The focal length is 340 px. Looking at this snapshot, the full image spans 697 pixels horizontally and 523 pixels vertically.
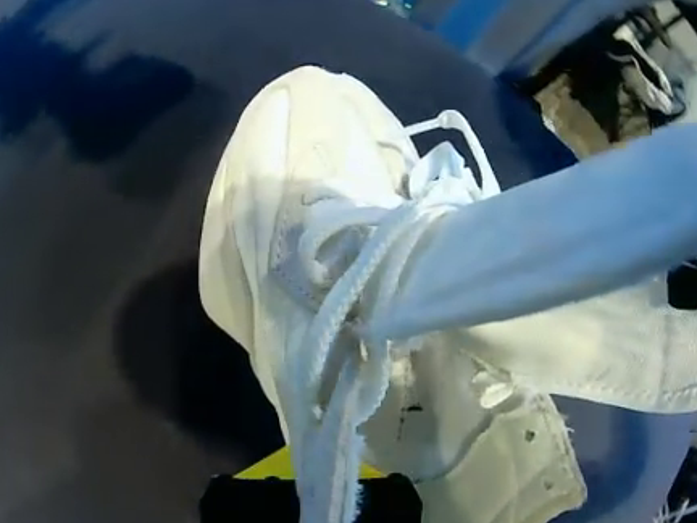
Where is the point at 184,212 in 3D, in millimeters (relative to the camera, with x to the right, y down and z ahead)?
(-107, -36, 207)

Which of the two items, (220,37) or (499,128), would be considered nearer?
(220,37)

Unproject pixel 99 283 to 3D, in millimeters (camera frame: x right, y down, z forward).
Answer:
(-168, 9, 187)

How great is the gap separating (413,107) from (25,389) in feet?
1.254

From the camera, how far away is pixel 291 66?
0.241 meters

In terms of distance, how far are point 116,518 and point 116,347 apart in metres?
0.140

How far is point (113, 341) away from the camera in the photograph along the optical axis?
0.183 m

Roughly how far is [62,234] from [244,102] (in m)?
0.168

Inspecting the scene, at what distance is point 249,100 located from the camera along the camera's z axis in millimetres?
229

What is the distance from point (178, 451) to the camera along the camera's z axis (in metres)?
0.180

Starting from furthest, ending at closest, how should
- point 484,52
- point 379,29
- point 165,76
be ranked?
point 484,52
point 379,29
point 165,76

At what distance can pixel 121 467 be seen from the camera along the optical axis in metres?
0.168

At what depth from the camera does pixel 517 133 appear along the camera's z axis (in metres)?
0.277

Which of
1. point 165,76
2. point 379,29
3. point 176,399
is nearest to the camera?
point 176,399

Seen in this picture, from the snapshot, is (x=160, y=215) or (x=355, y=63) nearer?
(x=160, y=215)

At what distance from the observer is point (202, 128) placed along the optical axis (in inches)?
8.61

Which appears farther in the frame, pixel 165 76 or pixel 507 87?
pixel 507 87

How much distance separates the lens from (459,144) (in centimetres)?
25.9

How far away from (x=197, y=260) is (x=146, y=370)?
8.1 cm

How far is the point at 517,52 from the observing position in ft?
1.700

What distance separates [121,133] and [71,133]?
5.3 centimetres

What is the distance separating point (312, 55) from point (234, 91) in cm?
7.2

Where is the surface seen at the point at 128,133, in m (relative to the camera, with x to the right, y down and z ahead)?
(-0.161, -0.105, 0.207)
